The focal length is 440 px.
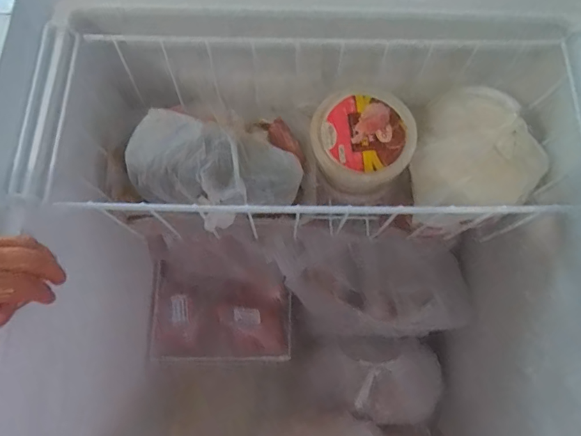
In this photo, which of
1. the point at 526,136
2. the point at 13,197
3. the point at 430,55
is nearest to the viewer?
the point at 13,197

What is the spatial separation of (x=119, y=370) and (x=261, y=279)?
26.2cm

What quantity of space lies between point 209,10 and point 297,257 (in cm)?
37.0

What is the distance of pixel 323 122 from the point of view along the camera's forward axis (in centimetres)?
50.2

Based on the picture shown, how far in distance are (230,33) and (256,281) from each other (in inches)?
16.61

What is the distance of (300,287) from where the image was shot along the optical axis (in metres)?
0.703

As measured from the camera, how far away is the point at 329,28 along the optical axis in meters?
0.503

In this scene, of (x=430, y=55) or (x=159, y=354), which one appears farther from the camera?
(x=159, y=354)

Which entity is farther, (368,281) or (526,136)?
(368,281)

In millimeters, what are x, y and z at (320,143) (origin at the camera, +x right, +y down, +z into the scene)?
(33, -84, 500)

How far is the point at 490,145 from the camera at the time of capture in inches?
18.22

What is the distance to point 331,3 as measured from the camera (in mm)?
486

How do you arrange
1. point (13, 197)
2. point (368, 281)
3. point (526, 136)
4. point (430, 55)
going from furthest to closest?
point (368, 281) → point (430, 55) → point (526, 136) → point (13, 197)

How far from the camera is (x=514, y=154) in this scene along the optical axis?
0.463m

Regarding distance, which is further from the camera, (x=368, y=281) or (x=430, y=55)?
(x=368, y=281)

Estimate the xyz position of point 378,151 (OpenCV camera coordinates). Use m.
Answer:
(0.097, -0.074, 0.492)

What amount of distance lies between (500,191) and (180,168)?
348mm

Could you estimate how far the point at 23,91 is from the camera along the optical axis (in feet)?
1.427

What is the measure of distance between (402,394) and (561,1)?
2.084 ft

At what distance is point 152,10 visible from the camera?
492mm

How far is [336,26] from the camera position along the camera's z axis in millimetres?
502

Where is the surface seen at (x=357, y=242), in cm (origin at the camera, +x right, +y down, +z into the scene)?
(10.7, 3.8, 70.6)

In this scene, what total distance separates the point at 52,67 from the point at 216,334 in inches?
18.72
